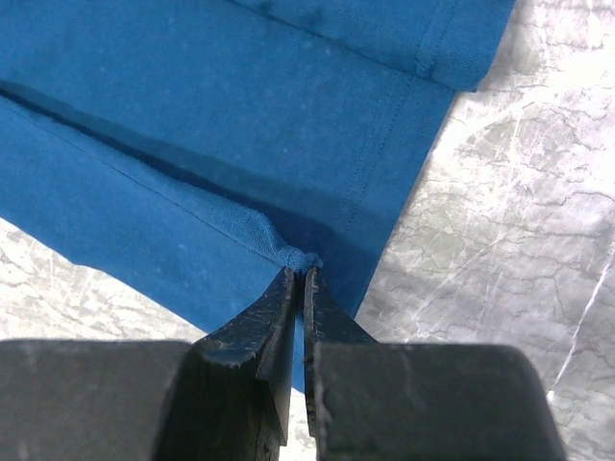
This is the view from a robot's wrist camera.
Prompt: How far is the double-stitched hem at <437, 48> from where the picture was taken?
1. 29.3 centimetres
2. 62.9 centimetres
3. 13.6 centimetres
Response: 3

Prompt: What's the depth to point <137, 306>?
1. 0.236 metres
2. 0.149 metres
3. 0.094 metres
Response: 1

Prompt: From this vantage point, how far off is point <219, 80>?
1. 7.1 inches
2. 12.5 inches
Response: 1

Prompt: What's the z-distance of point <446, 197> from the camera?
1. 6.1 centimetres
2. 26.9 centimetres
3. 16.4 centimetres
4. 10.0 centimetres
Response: 3

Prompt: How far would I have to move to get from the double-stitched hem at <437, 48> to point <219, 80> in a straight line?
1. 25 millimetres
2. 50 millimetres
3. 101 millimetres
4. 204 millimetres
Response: 3

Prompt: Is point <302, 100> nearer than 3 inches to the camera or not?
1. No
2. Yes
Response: 1

